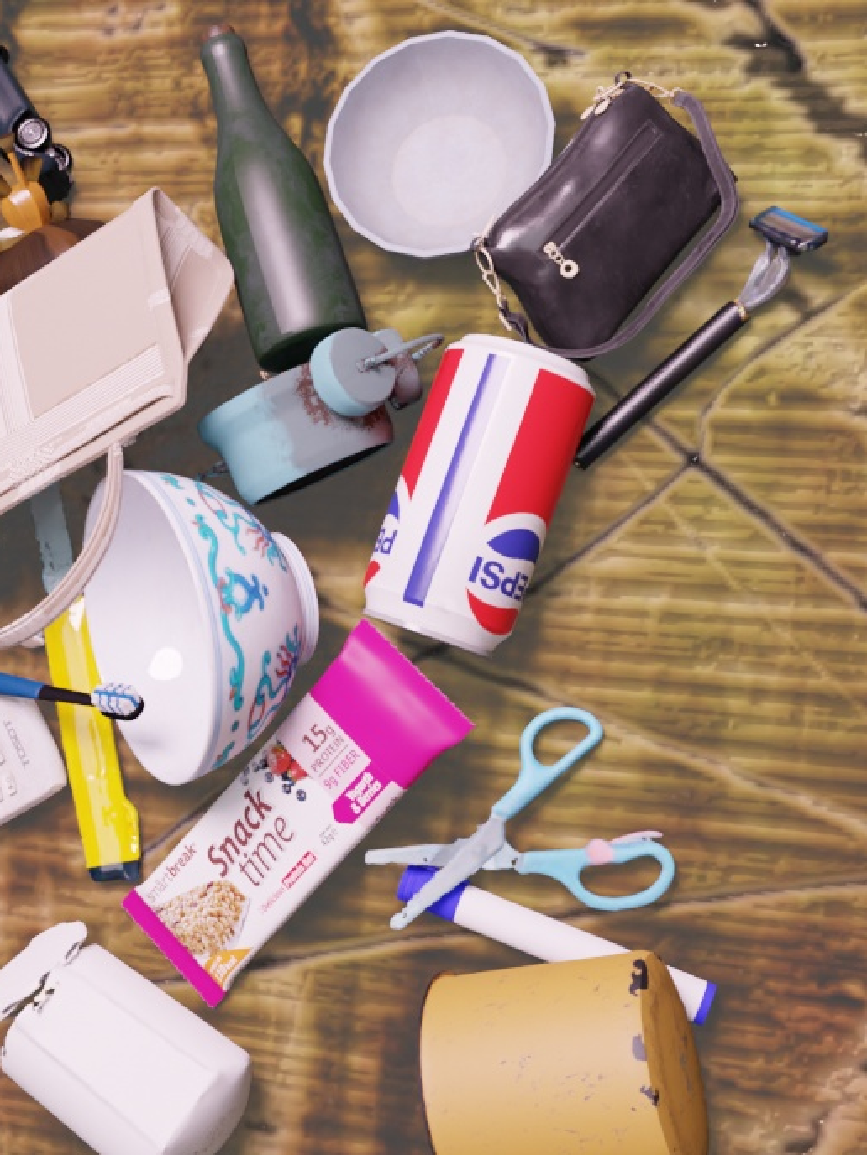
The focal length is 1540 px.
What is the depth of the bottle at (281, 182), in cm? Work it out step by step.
Opposite edges: (213, 30), (310, 355)
True size parallel to the image plane ≈ 16.4 cm
Size in the image = √((310 − 213)² + (355 − 30)²) = 339 px
Distance = focal length × true size / size in the image = 1540 × 16.4 / 339 = 74.5 cm
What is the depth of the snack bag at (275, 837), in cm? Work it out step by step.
Opposite edges: (419, 671), (162, 952)
True size parallel to the image plane ≈ 17.6 cm
Size in the image = √((419 − 162)² + (952 − 671)²) = 381 px
Distance = focal length × true size / size in the image = 1540 × 17.6 / 381 = 71.1 cm
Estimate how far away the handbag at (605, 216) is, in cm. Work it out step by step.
Opposite edges: (704, 110), (515, 338)
True size parallel to the image plane ≈ 13.0 cm
Size in the image = √((704 − 515)² + (338 − 110)²) = 296 px
Distance = focal length × true size / size in the image = 1540 × 13.0 / 296 = 67.6 cm
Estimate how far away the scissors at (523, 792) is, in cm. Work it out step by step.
Opposite edges: (364, 860), (603, 731)
True size parallel to the image plane ≈ 12.2 cm
Size in the image = √((603 − 364)² + (860 − 731)²) = 272 px
Distance = focal length × true size / size in the image = 1540 × 12.2 / 272 = 69.1 cm
